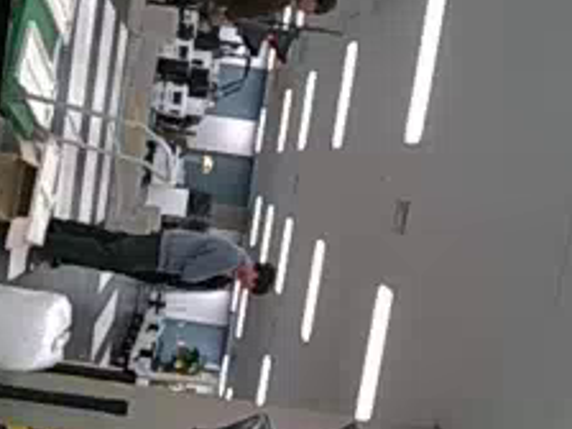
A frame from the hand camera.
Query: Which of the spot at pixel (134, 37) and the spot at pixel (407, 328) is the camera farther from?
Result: The spot at pixel (134, 37).
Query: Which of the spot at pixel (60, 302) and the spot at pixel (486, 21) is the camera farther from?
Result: The spot at pixel (486, 21).
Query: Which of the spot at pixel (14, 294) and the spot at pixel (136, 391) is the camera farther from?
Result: The spot at pixel (136, 391).
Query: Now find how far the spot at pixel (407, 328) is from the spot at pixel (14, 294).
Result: About 9.3 feet.
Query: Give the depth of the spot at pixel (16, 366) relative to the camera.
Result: About 7.5 feet.
